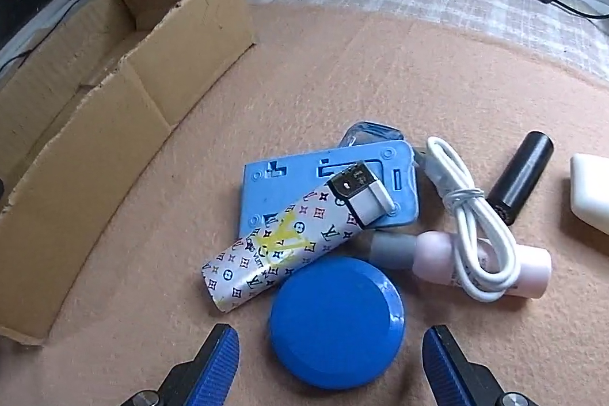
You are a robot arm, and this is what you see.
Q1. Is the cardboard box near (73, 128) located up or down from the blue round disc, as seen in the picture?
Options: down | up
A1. up

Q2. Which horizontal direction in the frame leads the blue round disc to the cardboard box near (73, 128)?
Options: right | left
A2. left

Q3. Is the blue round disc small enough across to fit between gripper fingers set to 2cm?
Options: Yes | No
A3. No

